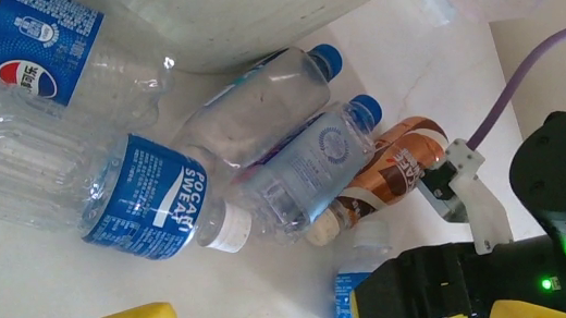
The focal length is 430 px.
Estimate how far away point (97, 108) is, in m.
0.229
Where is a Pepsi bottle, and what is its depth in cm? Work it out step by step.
Location: (37, 25)
Edges: (43, 96), (81, 3)
Span in the image = sqrt((81 - 43)**2 + (96 - 3)**2) = 100 px
Physical span ~ 5.2 cm
Distance from the camera = focal length * physical span / span in the image = 430 * 5.2 / 100 = 22.4 cm
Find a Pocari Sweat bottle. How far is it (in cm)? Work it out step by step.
Location: (152, 199)
Edges: (82, 236), (120, 137)
Span in the image = sqrt((120 - 82)**2 + (236 - 137)**2) = 106 px
Physical span ~ 5.5 cm
Distance from the camera = focal length * physical span / span in the image = 430 * 5.5 / 106 = 22.3 cm
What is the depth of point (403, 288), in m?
0.258
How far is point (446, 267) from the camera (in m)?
0.254
